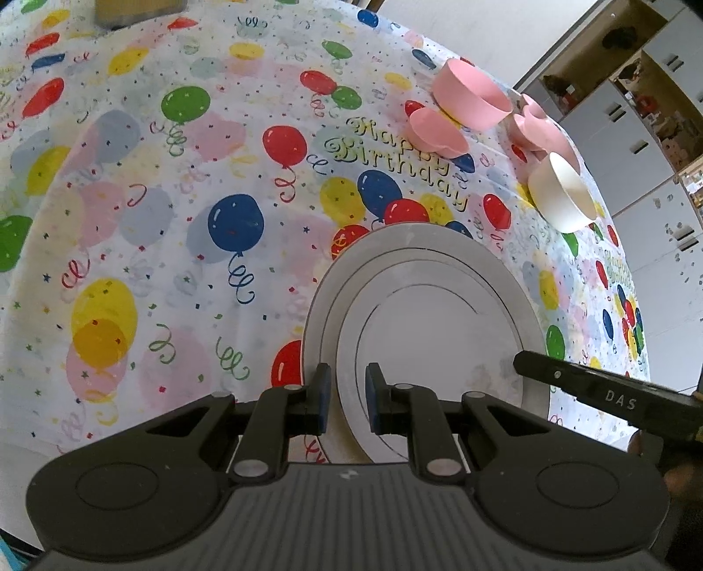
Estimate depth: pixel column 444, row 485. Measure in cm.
5.5 cm
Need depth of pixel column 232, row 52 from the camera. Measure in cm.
27.3 cm
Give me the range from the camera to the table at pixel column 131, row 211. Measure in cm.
18.3 cm
